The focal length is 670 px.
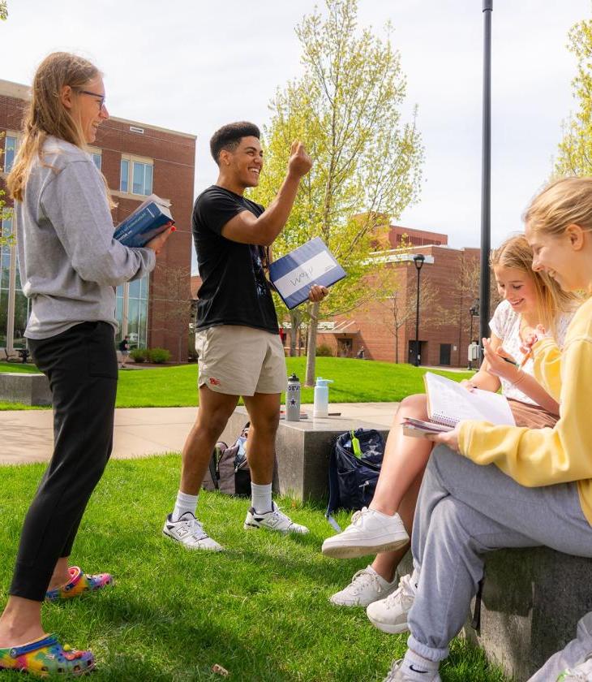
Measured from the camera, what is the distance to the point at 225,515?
4301 mm

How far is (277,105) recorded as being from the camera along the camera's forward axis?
1681 centimetres

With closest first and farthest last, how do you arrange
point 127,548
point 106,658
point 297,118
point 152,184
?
point 106,658
point 127,548
point 297,118
point 152,184

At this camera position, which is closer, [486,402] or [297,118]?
[486,402]

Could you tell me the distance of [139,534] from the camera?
3824mm

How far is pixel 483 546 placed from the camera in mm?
2074

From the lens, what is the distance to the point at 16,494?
4.80m

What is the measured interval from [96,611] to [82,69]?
2102 millimetres

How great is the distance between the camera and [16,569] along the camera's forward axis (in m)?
2.26

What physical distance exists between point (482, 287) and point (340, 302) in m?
7.55

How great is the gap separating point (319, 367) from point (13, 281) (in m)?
19.8

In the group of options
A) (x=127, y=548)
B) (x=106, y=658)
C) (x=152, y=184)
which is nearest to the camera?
(x=106, y=658)

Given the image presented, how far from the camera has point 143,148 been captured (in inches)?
1470

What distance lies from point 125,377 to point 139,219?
1662cm

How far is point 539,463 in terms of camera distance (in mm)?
1904

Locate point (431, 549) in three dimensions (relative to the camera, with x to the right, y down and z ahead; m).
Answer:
(0.42, 0.65, 2.09)

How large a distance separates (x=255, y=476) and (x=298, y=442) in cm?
76

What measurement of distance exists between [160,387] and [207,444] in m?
11.8

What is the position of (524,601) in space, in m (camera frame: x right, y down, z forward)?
(0.74, 0.84, 2.17)

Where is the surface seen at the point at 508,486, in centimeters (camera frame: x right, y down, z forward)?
(64, 44, 200)

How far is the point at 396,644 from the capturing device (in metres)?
2.54

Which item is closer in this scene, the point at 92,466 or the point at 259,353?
the point at 92,466

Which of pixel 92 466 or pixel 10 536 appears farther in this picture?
pixel 10 536
